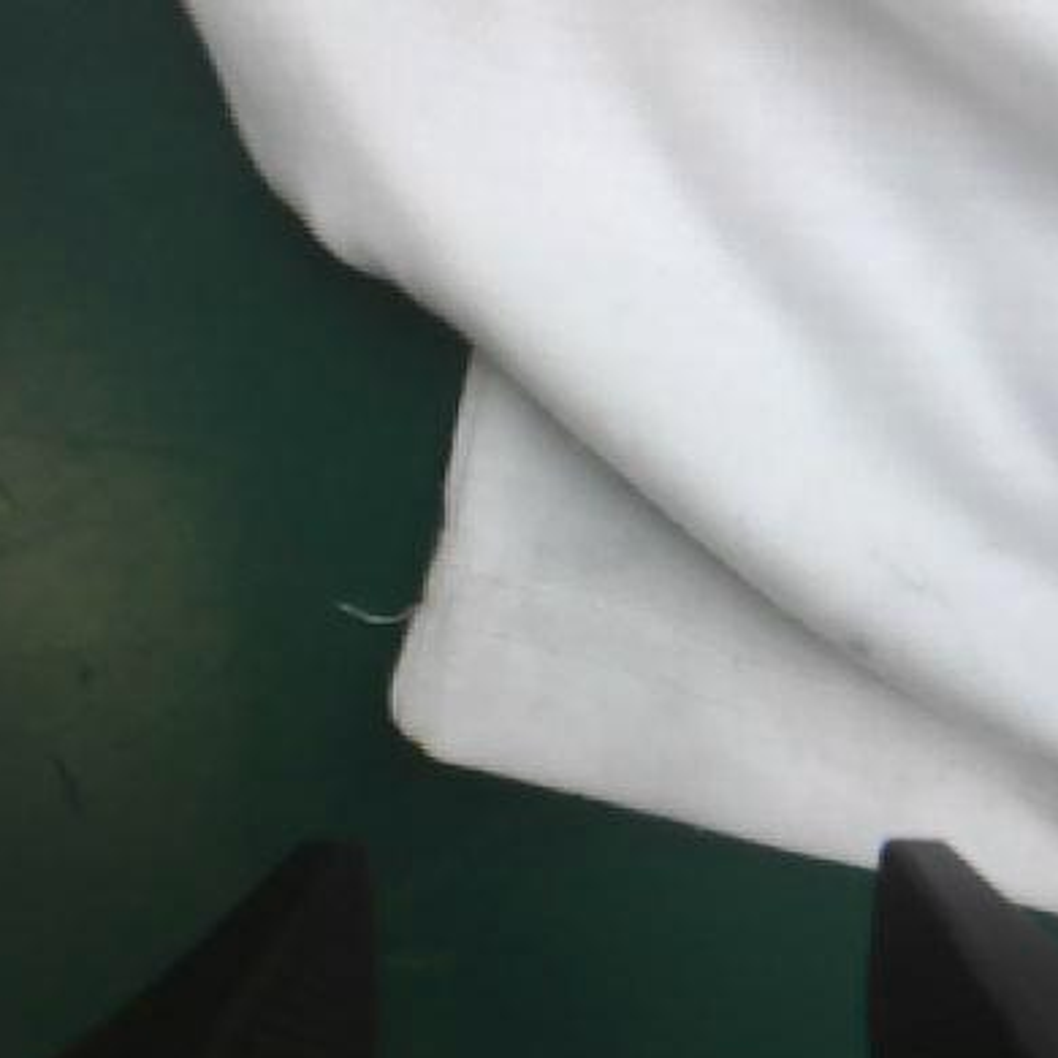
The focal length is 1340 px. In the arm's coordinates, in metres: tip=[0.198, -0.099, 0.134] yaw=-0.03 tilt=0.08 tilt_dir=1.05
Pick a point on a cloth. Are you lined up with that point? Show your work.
Cloth: at (975, 454)
Going straight down, the gripper lands at: (611, 710)
Gap right in the picture ≈ 0.045 m
Gap up in the picture ≈ 0.031 m
Picture right, in the arm's axes = (cos(yaw), sin(yaw)) = (cos(-0.03), sin(-0.03)) = (1.000, -0.030)
Picture up, in the arm's axes = (-sin(yaw), cos(yaw)) = (0.030, 1.000)
Move = gap right · picture right + gap up · picture up = 0.045 · (1.000, -0.030) + 0.031 · (0.030, 1.000) = (0.046, 0.030) m
Target = tip + move = (0.198, -0.099) + (0.046, 0.030) = (0.244, -0.069) m
Distance to move = √(0.046² + 0.030²) = 0.055 m
Lined up (within 0.02 m)? 0.055 ≥ 0.02, so no
